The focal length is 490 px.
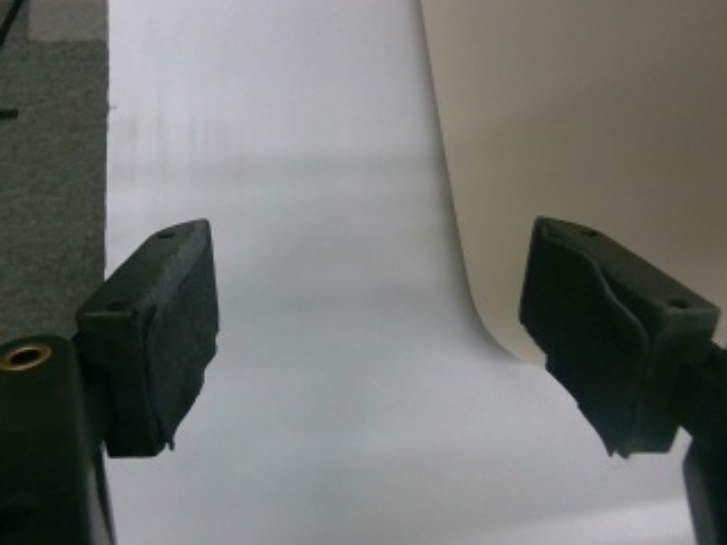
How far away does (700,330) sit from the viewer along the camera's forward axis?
0.252ft

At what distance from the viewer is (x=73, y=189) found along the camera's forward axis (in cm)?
79.7

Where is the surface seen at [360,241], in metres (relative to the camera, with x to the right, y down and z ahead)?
(-0.002, -0.012, 0.191)

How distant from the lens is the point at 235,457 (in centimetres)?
16.1

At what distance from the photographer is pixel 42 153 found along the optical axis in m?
0.80

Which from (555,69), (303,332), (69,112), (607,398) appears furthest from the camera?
(69,112)

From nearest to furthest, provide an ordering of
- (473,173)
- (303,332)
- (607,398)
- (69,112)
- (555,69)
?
(607,398), (303,332), (473,173), (555,69), (69,112)

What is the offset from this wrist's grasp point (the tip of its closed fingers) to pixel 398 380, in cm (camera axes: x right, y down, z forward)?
(0.9, 3.7, 6.7)

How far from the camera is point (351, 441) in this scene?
0.559 ft

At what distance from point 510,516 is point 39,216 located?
85.4 centimetres

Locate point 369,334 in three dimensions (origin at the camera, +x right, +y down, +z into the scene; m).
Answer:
(0.002, 0.023, 0.182)

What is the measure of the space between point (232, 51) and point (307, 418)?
0.15m

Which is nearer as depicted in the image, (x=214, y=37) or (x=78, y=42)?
(x=214, y=37)

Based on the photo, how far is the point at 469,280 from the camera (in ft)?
0.61

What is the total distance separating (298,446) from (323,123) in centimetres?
12.5

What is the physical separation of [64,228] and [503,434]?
0.81 metres

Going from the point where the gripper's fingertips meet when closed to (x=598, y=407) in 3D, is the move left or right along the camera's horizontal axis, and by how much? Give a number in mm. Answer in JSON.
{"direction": "right", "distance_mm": 37}

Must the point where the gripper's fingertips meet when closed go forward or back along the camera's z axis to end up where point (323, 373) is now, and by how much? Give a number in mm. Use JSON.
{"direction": "forward", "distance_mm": 63}

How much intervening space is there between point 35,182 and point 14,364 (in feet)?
2.92

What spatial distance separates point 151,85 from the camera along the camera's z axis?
0.630 ft

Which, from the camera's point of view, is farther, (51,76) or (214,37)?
(51,76)

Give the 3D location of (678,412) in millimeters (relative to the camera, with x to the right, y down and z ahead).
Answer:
(49, 22, 79)

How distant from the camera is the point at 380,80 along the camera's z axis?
21.2 cm

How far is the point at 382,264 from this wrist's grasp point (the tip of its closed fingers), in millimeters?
78

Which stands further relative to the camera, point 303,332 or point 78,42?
point 78,42

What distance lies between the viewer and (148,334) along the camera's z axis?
7.4cm

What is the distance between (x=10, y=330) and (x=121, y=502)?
734mm
